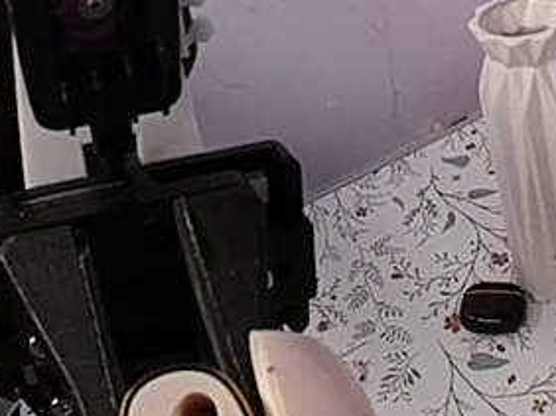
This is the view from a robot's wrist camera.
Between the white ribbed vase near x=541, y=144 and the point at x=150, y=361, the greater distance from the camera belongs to the white ribbed vase near x=541, y=144.
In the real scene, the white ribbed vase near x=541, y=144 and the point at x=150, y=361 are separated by 12.6 inches, point to point.
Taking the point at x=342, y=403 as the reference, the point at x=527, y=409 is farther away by 13.8 inches.
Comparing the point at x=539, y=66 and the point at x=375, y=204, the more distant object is the point at x=375, y=204.
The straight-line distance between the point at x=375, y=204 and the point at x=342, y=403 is 23.1 inches.
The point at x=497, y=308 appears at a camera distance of 19.9 inches.
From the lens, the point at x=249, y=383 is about 5.3 inches away.
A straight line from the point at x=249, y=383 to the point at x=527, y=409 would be 15.2 inches long.
